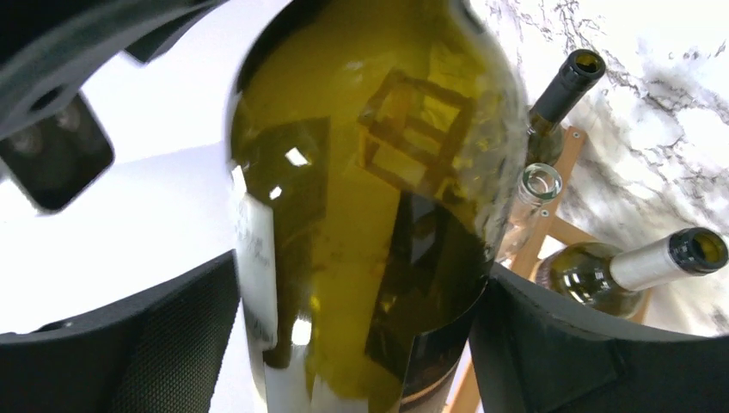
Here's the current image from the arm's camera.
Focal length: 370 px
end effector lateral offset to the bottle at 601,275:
right by 19 centimetres
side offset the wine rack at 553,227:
right by 19 centimetres
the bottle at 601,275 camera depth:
29 centimetres
